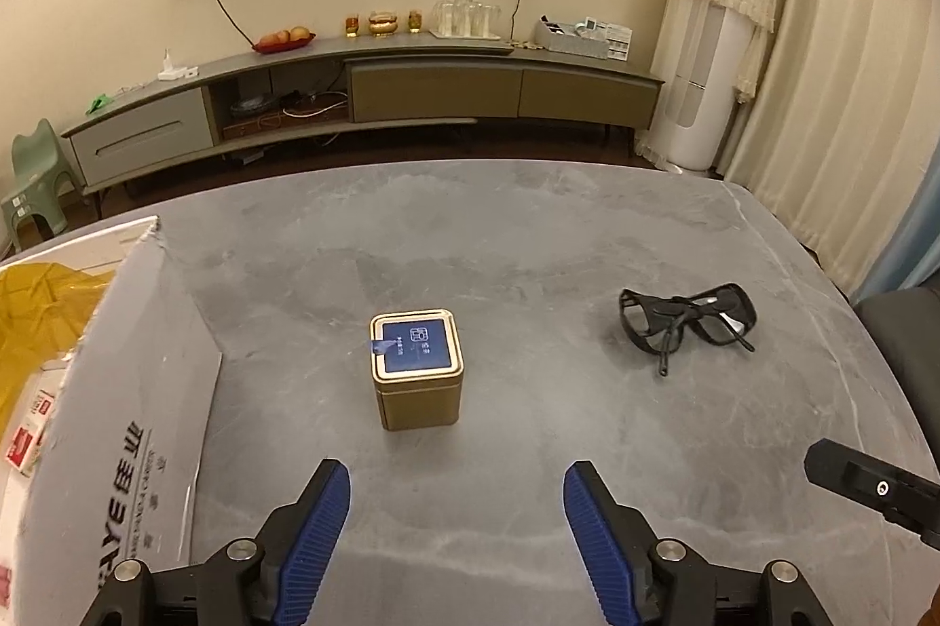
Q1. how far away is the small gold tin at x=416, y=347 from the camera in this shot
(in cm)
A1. The depth is 21.8 cm.

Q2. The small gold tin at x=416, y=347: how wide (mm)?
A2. Probably around 46 mm.

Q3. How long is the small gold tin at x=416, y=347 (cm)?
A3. It's 6.6 cm long.

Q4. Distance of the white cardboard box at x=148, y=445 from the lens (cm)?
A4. 15.5 cm, roughly.

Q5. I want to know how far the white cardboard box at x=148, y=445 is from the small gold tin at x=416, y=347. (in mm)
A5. Estimated: 147 mm.

